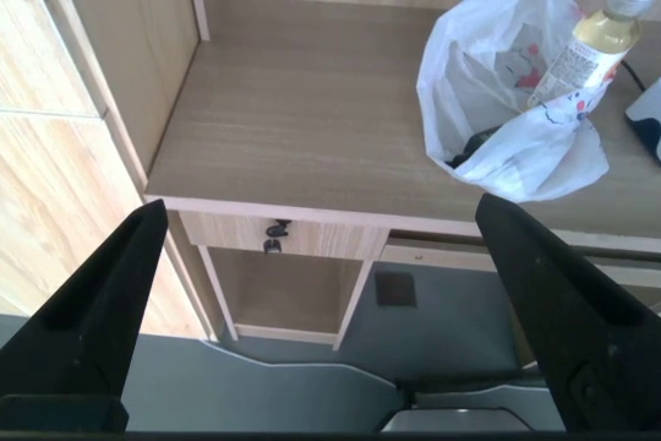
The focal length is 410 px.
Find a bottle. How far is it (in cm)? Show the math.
Location: (607, 32)
Edges: (571, 39), (615, 70)
Apparent size = sqrt((615 - 571)^2 + (70 - 39)^2) = 54 px
True size ≈ 6.7 cm
Distance = focal length * true size / apparent size = 410 * 6.7 / 54 = 50.9 cm
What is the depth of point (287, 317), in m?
1.052
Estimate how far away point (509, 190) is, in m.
0.496
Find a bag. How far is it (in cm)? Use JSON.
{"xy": [496, 42], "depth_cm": 64.1}
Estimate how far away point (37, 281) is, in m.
0.832
